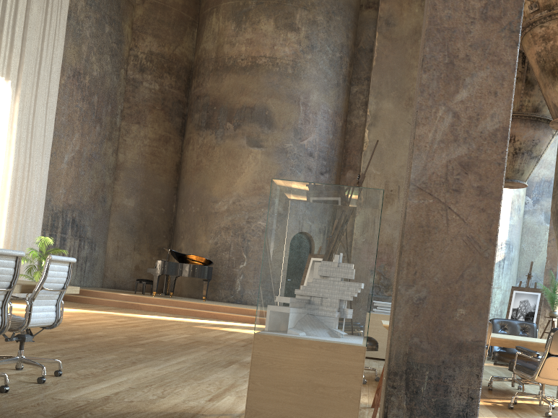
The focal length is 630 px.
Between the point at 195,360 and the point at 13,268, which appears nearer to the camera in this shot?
the point at 13,268

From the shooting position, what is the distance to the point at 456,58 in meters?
4.26

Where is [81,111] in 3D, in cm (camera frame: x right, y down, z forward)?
(-500, -244, 1679)

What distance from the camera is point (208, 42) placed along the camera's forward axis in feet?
64.4

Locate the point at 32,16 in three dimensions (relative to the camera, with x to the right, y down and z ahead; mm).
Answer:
(-5120, -3970, 14124)

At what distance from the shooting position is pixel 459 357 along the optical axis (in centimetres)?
399

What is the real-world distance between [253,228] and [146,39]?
21.6 ft

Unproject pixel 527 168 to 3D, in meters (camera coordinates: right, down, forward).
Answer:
(5.11, -0.84, 12.98)

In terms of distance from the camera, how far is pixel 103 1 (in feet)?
57.9

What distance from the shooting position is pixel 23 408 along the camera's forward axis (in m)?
4.09

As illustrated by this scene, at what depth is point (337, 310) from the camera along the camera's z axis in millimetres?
31303

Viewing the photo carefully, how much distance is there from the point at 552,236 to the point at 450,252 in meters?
11.4

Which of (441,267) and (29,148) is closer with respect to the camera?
(441,267)

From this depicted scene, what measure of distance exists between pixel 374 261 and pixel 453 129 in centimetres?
5464

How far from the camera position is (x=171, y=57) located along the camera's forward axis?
66.1ft

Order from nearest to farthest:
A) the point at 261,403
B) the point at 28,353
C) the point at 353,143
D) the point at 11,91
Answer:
1. the point at 261,403
2. the point at 28,353
3. the point at 11,91
4. the point at 353,143

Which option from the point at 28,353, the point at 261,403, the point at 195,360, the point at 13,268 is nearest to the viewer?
the point at 261,403

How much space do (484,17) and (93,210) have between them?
1507cm

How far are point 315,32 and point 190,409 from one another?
15905 mm

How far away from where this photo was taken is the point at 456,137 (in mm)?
4194

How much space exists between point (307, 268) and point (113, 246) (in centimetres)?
4095

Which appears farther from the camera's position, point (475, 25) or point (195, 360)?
point (195, 360)

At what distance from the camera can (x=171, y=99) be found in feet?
66.0
